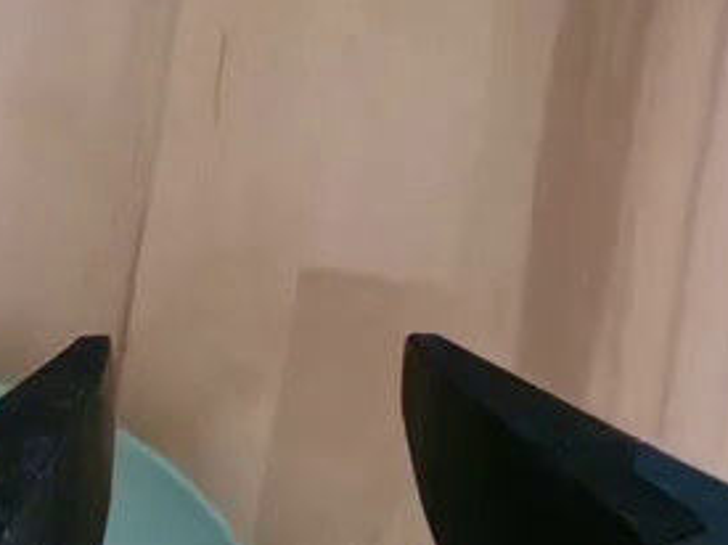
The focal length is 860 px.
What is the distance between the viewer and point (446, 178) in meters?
0.26

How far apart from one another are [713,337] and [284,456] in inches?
5.29

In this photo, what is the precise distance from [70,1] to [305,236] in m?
0.10

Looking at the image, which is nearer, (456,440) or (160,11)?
(456,440)

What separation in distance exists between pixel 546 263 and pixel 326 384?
0.244 ft

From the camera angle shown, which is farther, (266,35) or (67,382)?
(266,35)

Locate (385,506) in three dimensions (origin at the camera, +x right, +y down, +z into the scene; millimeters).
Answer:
(5, 69, 263)

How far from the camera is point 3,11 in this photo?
222 mm

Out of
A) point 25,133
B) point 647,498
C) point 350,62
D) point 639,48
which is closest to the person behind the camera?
point 647,498

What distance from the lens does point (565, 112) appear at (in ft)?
0.87

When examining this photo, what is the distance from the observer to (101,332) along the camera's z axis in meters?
0.24

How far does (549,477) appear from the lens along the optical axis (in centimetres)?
7.6

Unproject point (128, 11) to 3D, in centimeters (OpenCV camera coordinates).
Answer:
(-6.6, -7.4, 23.1)

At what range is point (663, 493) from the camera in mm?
72

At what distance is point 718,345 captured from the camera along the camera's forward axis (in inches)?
11.23

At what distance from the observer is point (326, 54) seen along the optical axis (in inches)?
9.71

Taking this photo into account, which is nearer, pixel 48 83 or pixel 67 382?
pixel 67 382

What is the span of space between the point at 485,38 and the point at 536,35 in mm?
15

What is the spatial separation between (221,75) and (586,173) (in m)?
0.11

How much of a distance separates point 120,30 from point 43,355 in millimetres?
95

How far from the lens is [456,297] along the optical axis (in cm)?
26.3

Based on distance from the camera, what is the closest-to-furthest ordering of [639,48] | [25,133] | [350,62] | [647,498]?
[647,498]
[25,133]
[350,62]
[639,48]

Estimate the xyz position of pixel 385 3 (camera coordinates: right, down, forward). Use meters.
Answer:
(0.005, -0.078, 0.250)
